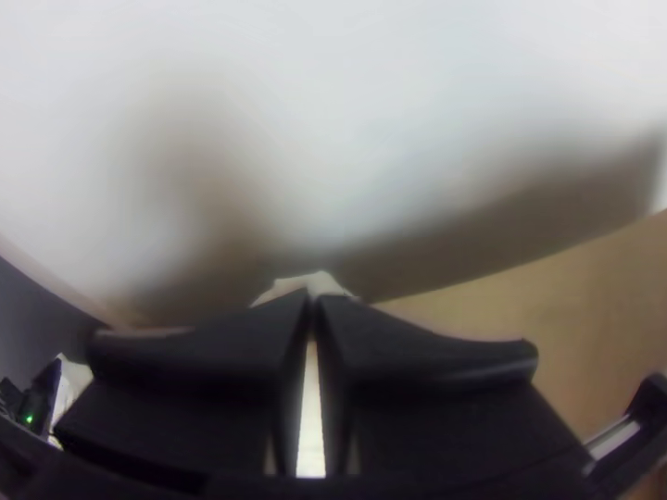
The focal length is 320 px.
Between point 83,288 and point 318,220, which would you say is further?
point 83,288

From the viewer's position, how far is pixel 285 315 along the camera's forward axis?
0.236ft

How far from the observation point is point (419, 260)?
0.426m

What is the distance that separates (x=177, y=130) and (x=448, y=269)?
39.2cm

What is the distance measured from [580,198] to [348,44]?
324 millimetres

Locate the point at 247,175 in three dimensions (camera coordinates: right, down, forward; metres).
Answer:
(-0.089, -0.077, 0.317)

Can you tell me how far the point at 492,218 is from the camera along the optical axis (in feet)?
1.127

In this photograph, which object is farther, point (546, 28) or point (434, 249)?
point (434, 249)

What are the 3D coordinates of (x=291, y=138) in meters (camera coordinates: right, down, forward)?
(-0.038, -0.101, 0.275)

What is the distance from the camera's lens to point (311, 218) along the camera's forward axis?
37.0cm

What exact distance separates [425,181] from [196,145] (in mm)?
235

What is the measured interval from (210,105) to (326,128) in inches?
4.19

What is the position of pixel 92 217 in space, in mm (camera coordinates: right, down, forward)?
(-399, -43, 415)

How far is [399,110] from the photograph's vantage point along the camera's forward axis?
0.793 feet

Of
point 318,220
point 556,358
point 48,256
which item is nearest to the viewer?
point 556,358

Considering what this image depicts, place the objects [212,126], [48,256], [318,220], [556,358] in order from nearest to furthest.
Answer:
[556,358], [212,126], [318,220], [48,256]

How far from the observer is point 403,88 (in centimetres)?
22.4

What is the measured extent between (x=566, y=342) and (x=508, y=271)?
0.069m

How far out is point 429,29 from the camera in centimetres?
17.9

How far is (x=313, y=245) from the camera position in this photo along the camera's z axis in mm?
415

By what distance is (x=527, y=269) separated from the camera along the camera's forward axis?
0.194 meters

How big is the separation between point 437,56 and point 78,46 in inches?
12.69
